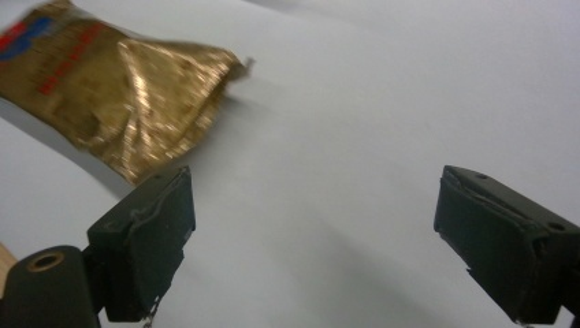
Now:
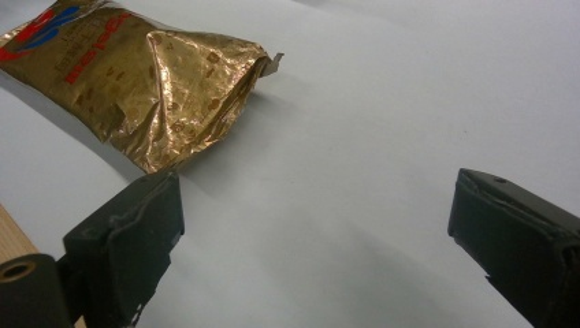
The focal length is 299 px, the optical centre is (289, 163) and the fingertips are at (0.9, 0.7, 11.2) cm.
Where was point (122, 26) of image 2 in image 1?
[96, 37]
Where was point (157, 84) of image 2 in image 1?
[133, 92]
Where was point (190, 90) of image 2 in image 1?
[166, 97]
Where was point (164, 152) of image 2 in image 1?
[142, 157]
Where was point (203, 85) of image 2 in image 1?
[177, 92]
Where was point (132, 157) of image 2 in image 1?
[109, 164]
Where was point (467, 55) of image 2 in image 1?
[430, 55]
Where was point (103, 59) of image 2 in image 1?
[77, 70]
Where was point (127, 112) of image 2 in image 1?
[104, 120]
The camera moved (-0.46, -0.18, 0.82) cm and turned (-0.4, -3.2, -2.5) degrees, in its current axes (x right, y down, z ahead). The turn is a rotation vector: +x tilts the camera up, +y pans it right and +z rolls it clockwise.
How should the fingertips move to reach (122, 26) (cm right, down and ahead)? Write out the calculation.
Same point in image 1: (96, 37)
Lens distortion: small
Without the rotation = (96, 37) rotated by (0.4, 3.2, 2.5) degrees = (124, 31)
Shift in y = 31 - 26 = 5 px, too small to triangulate
Estimated depth: about 15.7 cm
Right of the camera: about -8.9 cm
Down from the camera: about -7.3 cm
From the fingertips = (right, down, depth) - fingertips = (-8.9, -7.3, 15.7) - (0.9, 0.7, 11.2) = (-9.8, -8.0, 4.5) cm
Between the fingers? no
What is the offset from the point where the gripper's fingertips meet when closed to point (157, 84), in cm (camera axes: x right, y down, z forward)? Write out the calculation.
Same point in image 1: (133, 92)
Lens distortion: small
Without the rotation = (133, 92) rotated by (0.4, 3.2, 2.5) degrees = (157, 85)
Shift in y = 85 - 84 = 1 px, too small to triangulate
Estimated depth: about 13.8 cm
Right of the camera = (x - centre x) * depth / focal length = (157 - 289) * 13.8 / 299 = -6.1 cm
Down from the camera = (y - centre y) * depth / focal length = (84 - 163) * 13.8 / 299 = -3.6 cm
From the fingertips = (right, down, depth) - fingertips = (-6.1, -3.6, 13.8) - (0.9, 0.7, 11.2) = (-7.0, -4.3, 2.6) cm
Between the fingers? no
